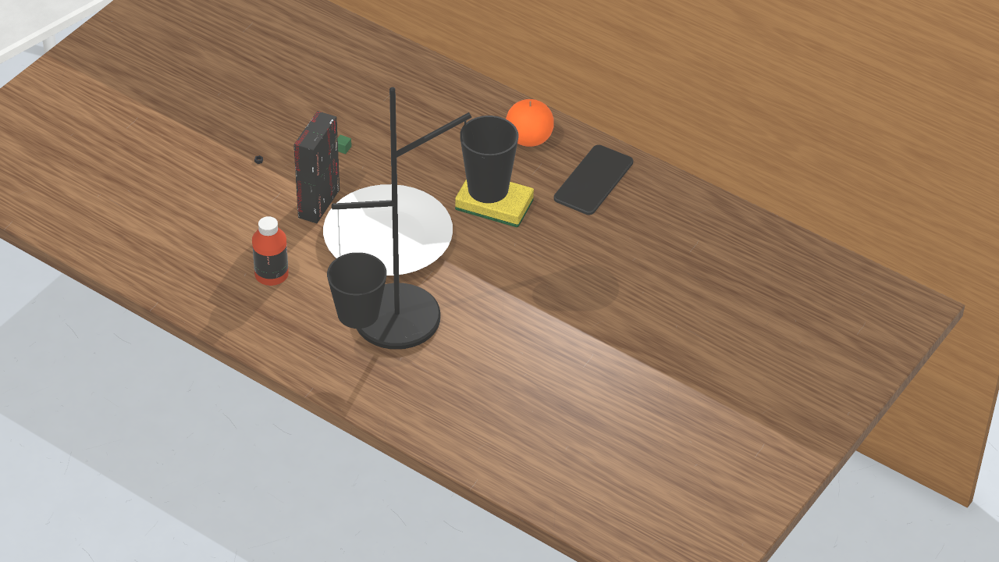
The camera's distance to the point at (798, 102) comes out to 13.9 feet.
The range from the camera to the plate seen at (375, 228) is 13.4 feet.
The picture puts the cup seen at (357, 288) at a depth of 12.6 feet.
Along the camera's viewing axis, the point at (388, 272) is 13.1 feet out.
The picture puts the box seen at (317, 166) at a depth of 13.1 feet.
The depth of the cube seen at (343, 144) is 13.7 feet.
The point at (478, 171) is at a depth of 12.1 feet.
